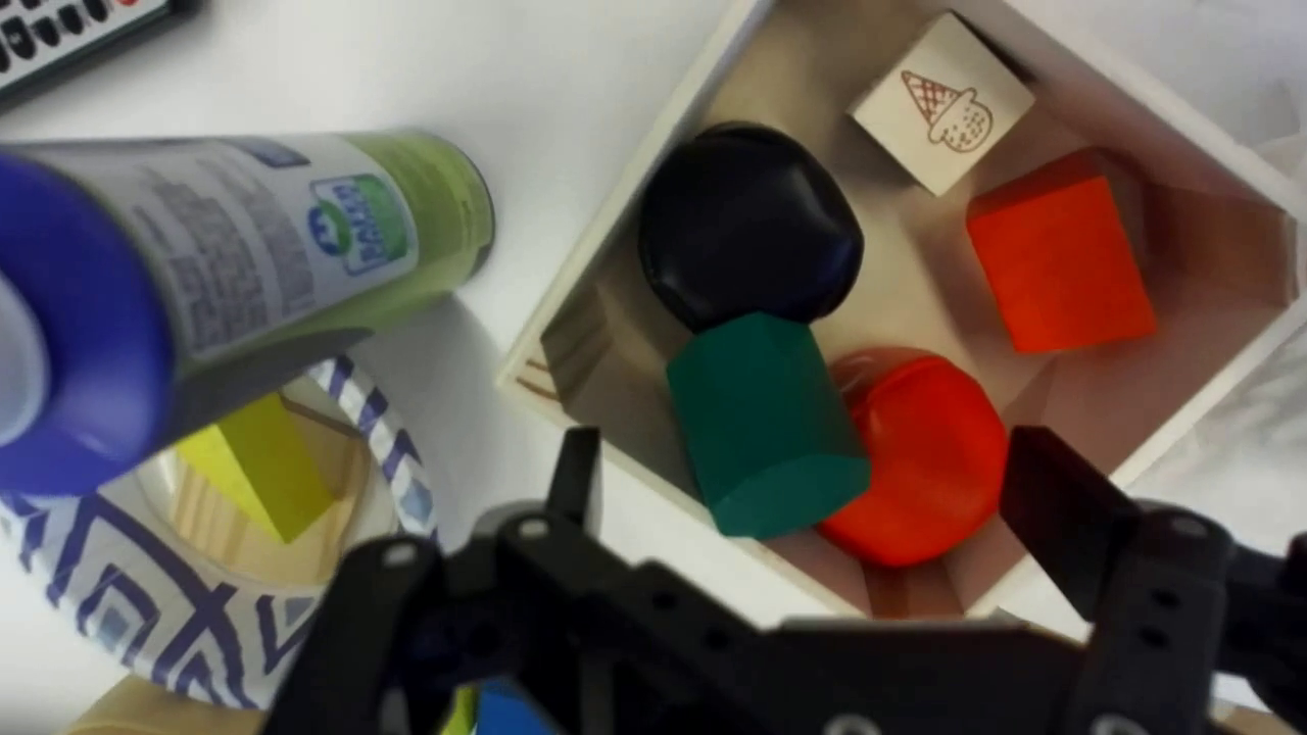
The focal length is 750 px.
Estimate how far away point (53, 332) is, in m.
0.092
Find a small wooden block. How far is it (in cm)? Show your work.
Pixel: (951, 100)
Endpoints: (900, 62), (988, 150)
Size in the image = sqrt((988 - 900)^2 + (150 - 62)^2) = 124 px
Real size: about 2.9 cm
Distance = focal length * real size / size in the image = 750 * 2.9 / 124 = 17.5 cm
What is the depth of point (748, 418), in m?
0.157
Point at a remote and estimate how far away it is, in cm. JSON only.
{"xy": [61, 34], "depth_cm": 21.1}
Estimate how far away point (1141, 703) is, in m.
0.073
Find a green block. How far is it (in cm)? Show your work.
Pixel: (773, 442)
Endpoints: (725, 323), (804, 527)
Size in the image = sqrt((804 - 725)^2 + (527 - 323)^2) = 219 px
Real size: about 4.9 cm
Distance = focal length * real size / size in the image = 750 * 4.9 / 219 = 16.8 cm
